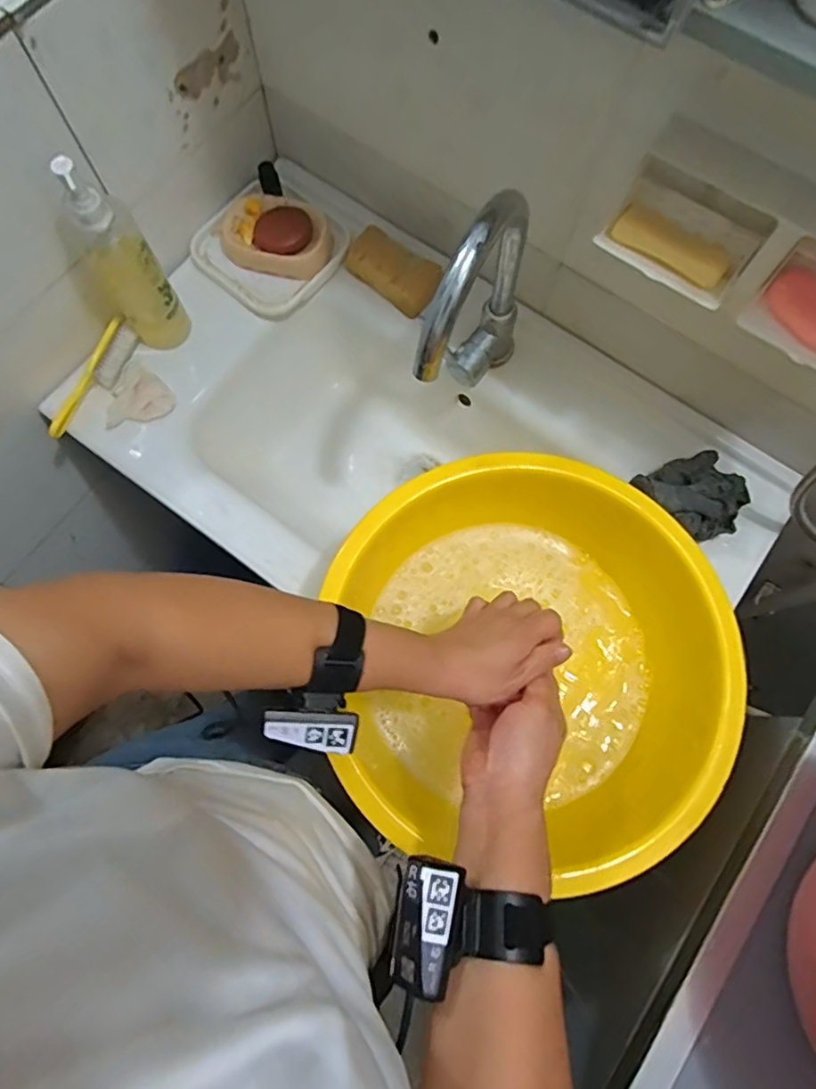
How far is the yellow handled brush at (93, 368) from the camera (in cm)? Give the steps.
Edge pixels: (125, 324), (56, 439)
Real span across the view ≈ 15.8 cm
Span in the image = √((125 - 56)² + (439 - 324)²) = 134 px
Focal length ≈ 580 px
Distance = focal length · real span / span in the image = 580 · 15.8 / 134 = 68.4 cm
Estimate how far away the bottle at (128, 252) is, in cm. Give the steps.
Edge pixels: (60, 154), (170, 349)
Real span across the view ≈ 24.1 cm
Span in the image = √((170 - 60)² + (349 - 154)²) = 224 px
Distance = focal length · real span / span in the image = 580 · 24.1 / 224 = 62.4 cm
